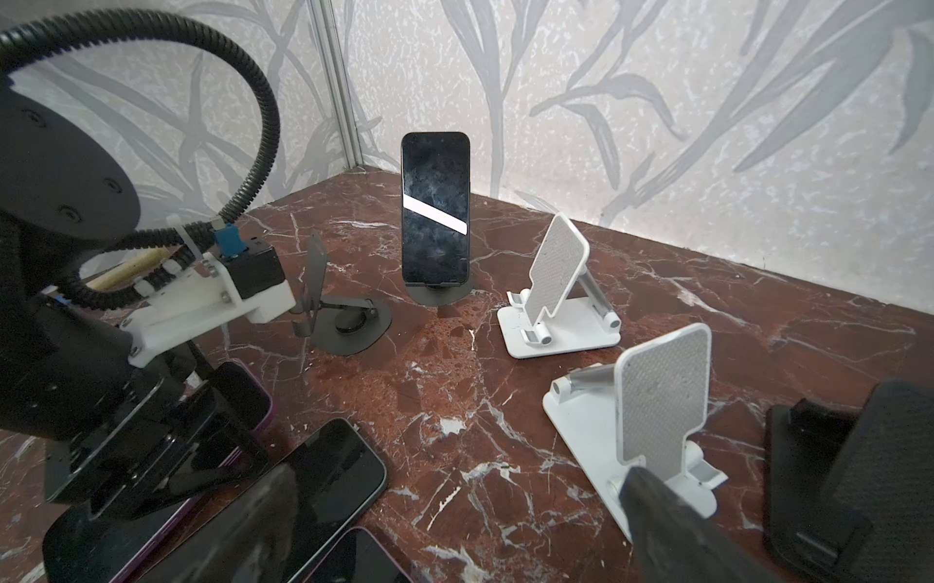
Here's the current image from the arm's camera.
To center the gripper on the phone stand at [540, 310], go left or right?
right
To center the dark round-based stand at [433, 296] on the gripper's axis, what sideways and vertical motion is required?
3.1 centimetres to the left, 8.8 centimetres down
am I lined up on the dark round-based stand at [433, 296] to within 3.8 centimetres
no
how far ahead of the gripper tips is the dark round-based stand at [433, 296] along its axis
28.1 centimetres
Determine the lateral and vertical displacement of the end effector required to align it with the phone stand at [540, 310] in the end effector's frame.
7.4 centimetres to the right, 5.9 centimetres down
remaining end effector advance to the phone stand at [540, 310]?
20.0 centimetres
